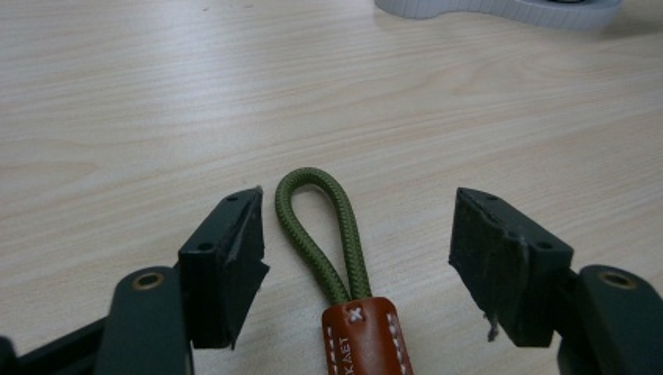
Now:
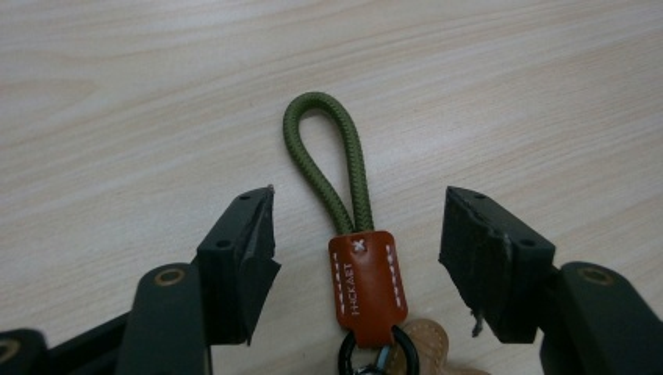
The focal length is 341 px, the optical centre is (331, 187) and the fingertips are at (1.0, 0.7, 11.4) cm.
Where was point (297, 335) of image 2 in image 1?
out of view
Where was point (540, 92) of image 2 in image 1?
[526, 169]
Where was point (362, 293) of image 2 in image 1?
[362, 372]
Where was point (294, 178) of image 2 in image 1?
[285, 250]
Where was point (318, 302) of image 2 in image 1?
out of view
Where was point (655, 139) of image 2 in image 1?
[652, 209]
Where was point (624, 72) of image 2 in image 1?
[601, 152]
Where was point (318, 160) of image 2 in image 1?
[310, 230]
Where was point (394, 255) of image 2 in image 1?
[398, 326]
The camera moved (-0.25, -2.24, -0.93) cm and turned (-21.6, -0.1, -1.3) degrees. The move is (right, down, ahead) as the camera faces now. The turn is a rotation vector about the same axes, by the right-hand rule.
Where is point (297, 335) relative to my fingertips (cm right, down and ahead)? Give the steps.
In image 1: out of view, so can't triangulate
Estimated depth ≈ 12.2 cm
Right of the camera = (x − centre x) × depth ÷ focal length = (297 − 331) × 12.2 ÷ 341 = -1.2 cm
Down from the camera = (y − centre y) × depth ÷ focal length = (335 − 187) × 12.2 ÷ 341 = 5.3 cm
From the fingertips = (right, down, depth) − fingertips = (-1.2, 5.3, 12.2) − (1.0, 0.7, 11.4) = (-2.2, 4.6, 0.8) cm
Between the fingers? no
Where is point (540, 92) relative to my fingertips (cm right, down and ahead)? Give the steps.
In image 1: (526, 169)
Lens distortion: small
Without the rotation = (526, 169) rotated by (21.6, 0.1, 1.3) degrees = (547, 36)
Disparity in y = 36 − 92 = -56 px
Pixels from centre = 36 − 187 = -151 px
Depth = (focal length × move down − pixels from centre × move ahead) ÷ disparity = (341 × (-2.24) − (-151) × (-0.93)) ÷ (-56) = (-763.84 − 140.43) ÷ (-56) = -904.27 ÷ (-56) = 16.1 cm
Right of the camera = (x − centre x) × depth ÷ focal length = (540 − 331) × 16.1 ÷ 341 = 9.9 cm
Down from the camera = (y − centre y) × depth ÷ focal length = (92 − 187) × 16.1 ÷ 341 = -4.5 cm
From the fingertips = (right, down, depth) − fingertips = (9.9, -4.5, 16.1) − (1.0, 0.7, 11.4) = (8.9, -5.2, 4.7) cm
Between the fingers? no
